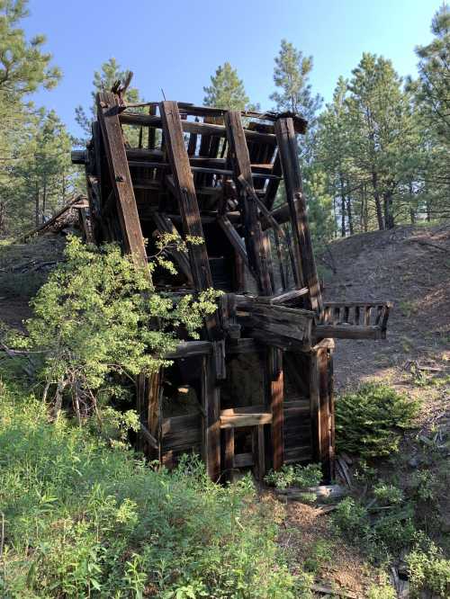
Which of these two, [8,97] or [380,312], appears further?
[8,97]

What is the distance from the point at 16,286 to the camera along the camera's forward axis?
1278cm

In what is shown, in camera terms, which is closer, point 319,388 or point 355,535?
point 355,535

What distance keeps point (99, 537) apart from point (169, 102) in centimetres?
704

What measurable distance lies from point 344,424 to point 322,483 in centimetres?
150

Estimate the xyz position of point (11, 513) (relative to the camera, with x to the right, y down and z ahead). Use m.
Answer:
(-1.74, 1.74, 3.06)

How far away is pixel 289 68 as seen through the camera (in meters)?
20.3

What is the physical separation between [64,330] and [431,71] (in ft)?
45.5

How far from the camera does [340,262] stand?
65.4 feet

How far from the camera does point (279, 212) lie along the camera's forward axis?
801 centimetres

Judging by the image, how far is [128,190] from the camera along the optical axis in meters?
6.93

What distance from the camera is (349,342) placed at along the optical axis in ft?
45.7

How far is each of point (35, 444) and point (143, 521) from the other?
1.92 meters

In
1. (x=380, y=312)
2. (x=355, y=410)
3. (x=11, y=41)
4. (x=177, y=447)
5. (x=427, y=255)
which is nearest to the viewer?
(x=380, y=312)

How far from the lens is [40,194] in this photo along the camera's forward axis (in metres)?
26.2

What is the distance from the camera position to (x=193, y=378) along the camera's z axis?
22.4 ft

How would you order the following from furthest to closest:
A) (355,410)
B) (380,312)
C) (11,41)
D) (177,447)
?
(11,41) > (355,410) > (177,447) > (380,312)

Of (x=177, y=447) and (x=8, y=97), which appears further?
(x=8, y=97)

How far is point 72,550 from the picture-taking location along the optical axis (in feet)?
8.86

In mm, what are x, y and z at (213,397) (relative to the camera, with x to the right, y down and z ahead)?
(-202, 1753, 6770)

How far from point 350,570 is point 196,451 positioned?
2.95 meters

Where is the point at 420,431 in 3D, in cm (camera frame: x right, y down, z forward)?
(418, 282, 806)

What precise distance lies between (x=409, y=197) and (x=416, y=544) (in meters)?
11.4
